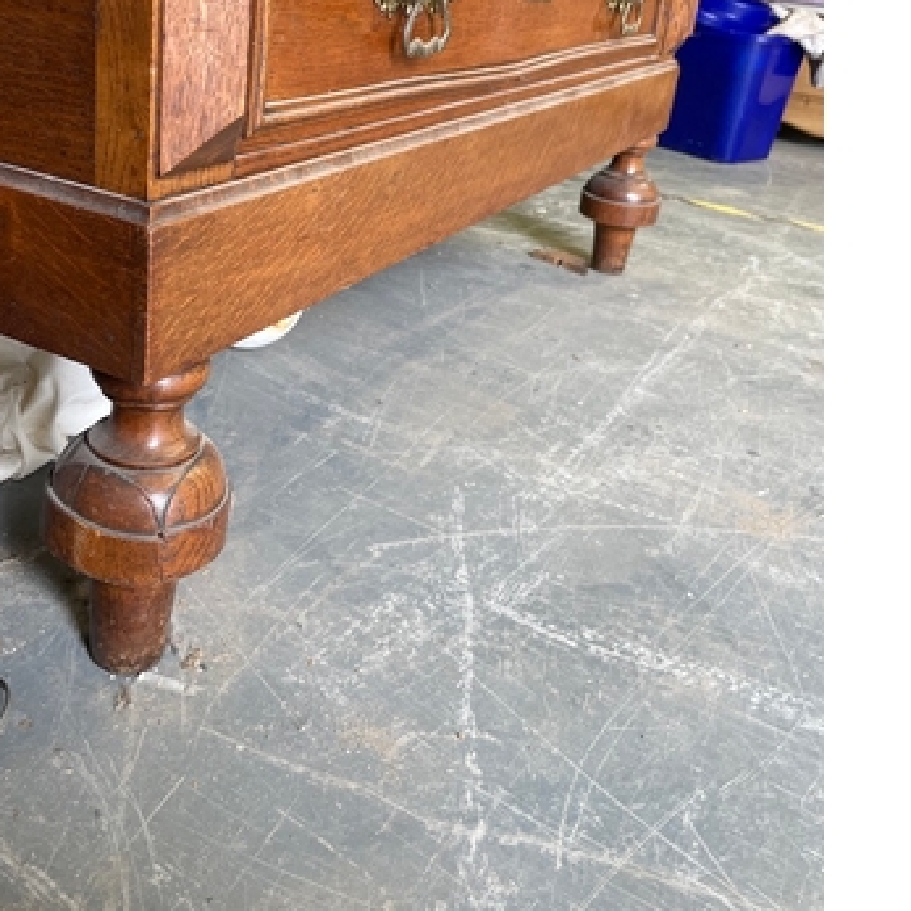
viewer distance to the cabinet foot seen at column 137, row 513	96 centimetres.
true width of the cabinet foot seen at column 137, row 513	12 centimetres.
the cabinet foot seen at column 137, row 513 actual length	19 centimetres.
